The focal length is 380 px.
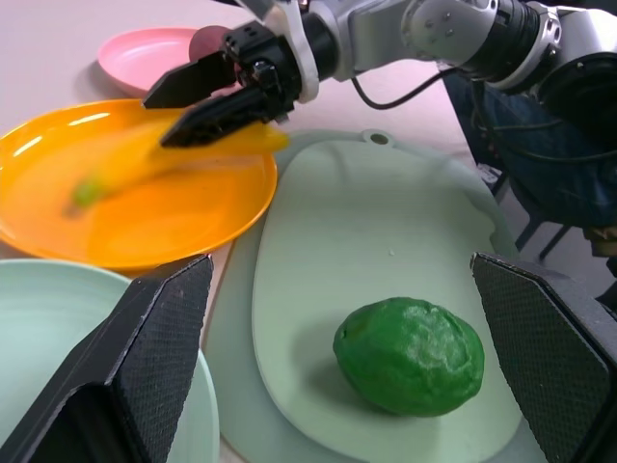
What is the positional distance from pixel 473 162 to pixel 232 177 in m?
0.26

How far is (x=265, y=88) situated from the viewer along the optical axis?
25.1cm

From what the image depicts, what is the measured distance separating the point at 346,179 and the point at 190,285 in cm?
25.4

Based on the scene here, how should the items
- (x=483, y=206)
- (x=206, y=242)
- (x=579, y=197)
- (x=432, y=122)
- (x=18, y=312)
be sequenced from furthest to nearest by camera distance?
(x=579, y=197), (x=432, y=122), (x=483, y=206), (x=206, y=242), (x=18, y=312)

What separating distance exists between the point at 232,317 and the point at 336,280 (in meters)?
0.07

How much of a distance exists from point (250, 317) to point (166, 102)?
7.57 inches

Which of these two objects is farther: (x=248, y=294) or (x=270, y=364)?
(x=248, y=294)

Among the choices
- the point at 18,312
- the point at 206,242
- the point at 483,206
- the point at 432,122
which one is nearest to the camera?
the point at 18,312

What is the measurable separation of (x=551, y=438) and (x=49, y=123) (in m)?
0.35

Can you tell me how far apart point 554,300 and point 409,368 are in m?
0.10

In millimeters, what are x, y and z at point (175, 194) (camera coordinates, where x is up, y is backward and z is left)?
(29, -273, 95)

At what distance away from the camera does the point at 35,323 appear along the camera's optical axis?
7.36 inches

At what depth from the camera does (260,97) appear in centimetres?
25.5

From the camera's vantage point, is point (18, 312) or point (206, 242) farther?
point (206, 242)

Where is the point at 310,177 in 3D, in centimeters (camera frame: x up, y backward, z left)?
(4.8, -32.0, -0.2)

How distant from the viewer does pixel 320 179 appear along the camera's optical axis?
319 mm

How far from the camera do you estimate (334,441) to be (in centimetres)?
17.5

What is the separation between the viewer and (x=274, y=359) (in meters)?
0.20

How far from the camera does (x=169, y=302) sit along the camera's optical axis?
75 mm

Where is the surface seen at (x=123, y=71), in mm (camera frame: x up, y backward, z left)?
(170, -394, 193)

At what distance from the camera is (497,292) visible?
3.50 inches

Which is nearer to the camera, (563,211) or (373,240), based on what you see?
(373,240)

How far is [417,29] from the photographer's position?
10.30 inches
